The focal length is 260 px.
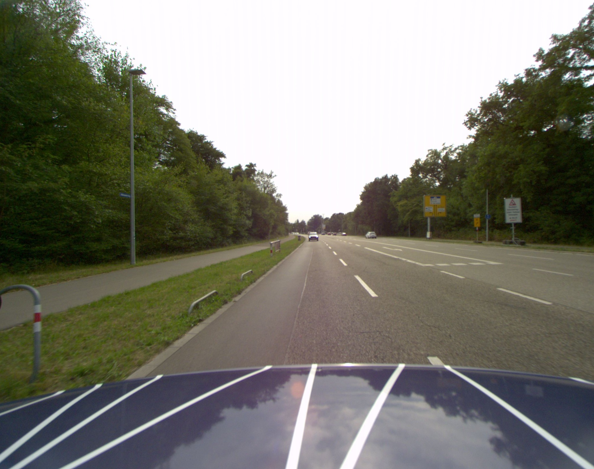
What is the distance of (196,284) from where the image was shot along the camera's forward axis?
8.84 meters

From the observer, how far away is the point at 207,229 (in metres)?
20.0

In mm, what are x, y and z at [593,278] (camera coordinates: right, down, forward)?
(9401, 1400, 7486)

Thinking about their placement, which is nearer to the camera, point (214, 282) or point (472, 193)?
point (214, 282)

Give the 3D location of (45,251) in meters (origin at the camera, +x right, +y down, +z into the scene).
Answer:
(-9.16, 0.64, 10.22)

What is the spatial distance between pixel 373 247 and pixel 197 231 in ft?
51.5

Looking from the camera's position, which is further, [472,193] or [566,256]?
[472,193]

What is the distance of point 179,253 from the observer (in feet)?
57.7

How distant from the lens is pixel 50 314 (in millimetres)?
5801

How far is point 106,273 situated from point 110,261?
7.95 ft

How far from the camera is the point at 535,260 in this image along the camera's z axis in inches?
479

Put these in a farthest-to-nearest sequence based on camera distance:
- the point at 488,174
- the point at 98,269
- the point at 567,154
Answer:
1. the point at 488,174
2. the point at 567,154
3. the point at 98,269

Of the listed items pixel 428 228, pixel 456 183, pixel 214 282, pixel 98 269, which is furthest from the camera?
pixel 428 228

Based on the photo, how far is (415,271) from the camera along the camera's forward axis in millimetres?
10182

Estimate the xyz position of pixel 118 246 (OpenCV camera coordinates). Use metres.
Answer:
(-8.37, 0.57, 12.87)

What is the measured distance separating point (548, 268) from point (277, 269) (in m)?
11.3

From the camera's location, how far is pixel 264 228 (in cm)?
4632

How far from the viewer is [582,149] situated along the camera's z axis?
20.9m

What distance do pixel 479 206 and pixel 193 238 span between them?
3525 centimetres

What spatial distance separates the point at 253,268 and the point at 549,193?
29.1 metres

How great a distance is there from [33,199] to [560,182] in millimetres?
35502

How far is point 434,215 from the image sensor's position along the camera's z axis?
117ft

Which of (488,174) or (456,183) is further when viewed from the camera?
(456,183)
